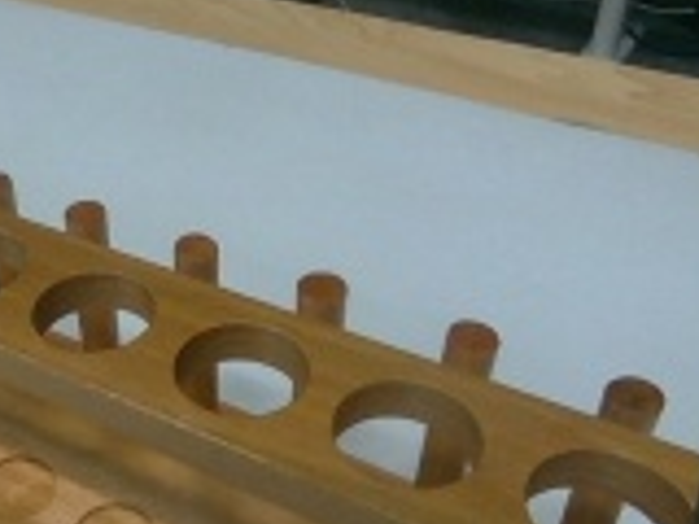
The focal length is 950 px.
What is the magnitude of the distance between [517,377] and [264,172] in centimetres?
12.8

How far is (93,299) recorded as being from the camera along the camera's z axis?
0.18 metres

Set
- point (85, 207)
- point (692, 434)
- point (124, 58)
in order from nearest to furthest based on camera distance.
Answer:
point (85, 207) → point (692, 434) → point (124, 58)

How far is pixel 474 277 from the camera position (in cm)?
32.0

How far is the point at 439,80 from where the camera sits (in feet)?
1.53

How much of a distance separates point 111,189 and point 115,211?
0.045 feet

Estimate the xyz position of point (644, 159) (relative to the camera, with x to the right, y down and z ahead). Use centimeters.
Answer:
(10.4, -3.7, 38.2)

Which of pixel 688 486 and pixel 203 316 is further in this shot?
pixel 203 316

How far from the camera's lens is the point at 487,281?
12.57 inches

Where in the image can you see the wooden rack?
[198, 390]

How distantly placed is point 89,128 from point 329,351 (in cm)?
25.0

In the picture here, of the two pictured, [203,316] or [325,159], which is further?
[325,159]

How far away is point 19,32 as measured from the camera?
450 mm

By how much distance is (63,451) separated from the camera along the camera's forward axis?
0.23 meters

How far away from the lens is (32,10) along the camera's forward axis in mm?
468

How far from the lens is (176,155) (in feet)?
1.21

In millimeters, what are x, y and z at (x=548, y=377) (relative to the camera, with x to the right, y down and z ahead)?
(54, 33, 287)

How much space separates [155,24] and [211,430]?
39.5 cm
